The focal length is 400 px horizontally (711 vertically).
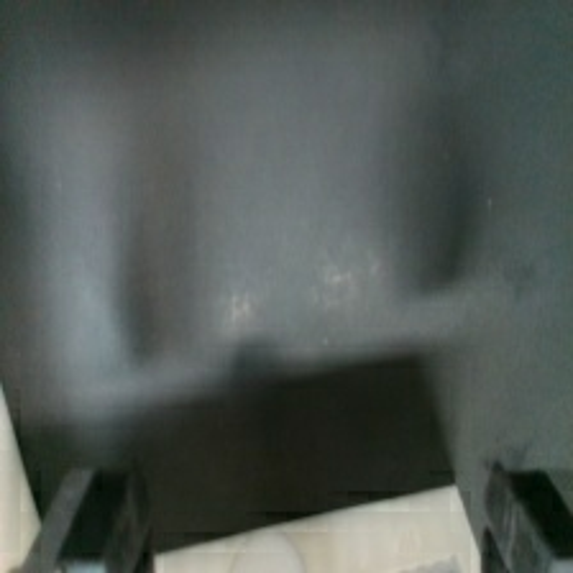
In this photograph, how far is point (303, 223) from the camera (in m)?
0.084

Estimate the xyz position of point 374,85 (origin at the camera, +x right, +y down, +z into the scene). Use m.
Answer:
(0.016, -0.021, 0.076)

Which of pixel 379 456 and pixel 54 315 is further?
pixel 379 456

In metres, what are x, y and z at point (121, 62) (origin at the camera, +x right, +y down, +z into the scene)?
(-0.029, -0.021, 0.069)

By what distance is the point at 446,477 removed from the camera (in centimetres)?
11.7

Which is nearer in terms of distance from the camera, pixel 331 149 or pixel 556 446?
pixel 331 149

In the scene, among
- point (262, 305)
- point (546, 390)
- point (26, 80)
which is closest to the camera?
point (26, 80)

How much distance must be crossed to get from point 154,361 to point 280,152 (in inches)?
1.56

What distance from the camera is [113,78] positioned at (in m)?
0.070

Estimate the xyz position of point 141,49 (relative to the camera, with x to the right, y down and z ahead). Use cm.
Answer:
(-2.5, -2.2, 6.9)

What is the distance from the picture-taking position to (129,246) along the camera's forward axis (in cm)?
8.1

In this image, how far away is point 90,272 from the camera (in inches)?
3.22

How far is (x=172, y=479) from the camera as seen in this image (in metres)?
0.104

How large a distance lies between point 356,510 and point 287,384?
0.112ft

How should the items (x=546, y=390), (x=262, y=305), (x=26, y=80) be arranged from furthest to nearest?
1. (x=546, y=390)
2. (x=262, y=305)
3. (x=26, y=80)

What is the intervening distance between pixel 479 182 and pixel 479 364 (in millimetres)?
31

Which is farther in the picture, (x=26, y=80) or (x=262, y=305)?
(x=262, y=305)

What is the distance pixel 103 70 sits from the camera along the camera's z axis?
69 millimetres

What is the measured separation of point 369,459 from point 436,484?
2.2 cm

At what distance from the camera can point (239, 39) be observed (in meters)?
0.071

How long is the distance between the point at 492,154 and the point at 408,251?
0.020 meters

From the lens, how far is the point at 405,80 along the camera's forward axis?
7.7 centimetres
